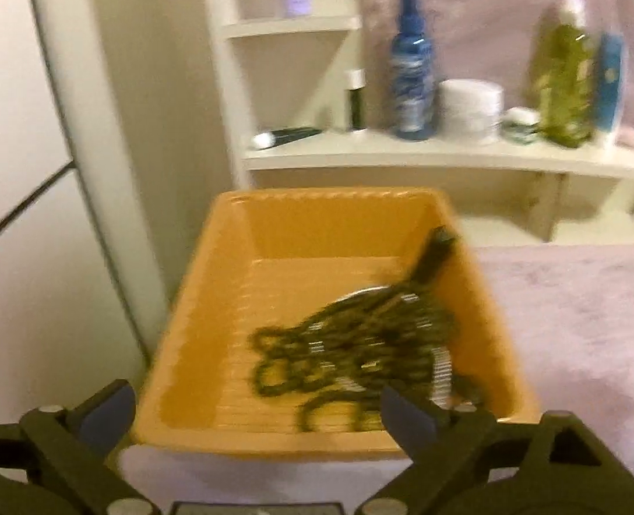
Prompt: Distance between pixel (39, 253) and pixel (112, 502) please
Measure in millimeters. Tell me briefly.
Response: Straight-line distance, pixel (39, 253) to pixel (112, 502): 435 millimeters.

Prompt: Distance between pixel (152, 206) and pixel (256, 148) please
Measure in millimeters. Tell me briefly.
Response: Straight-line distance, pixel (152, 206) to pixel (256, 148): 205 millimeters.

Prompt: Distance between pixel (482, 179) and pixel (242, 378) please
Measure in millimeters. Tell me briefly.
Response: Straight-line distance, pixel (482, 179) to pixel (242, 378): 381 millimeters.

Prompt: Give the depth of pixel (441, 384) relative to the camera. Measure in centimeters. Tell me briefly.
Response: Pixel (441, 384) appears at a camera distance of 24.9 centimeters.

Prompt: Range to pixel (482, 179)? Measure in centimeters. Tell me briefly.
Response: Relative to the camera, pixel (482, 179) sits at a depth of 51.2 centimeters.

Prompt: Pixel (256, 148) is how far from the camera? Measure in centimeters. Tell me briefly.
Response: Looking through the camera, pixel (256, 148) is about 43.4 centimeters away.

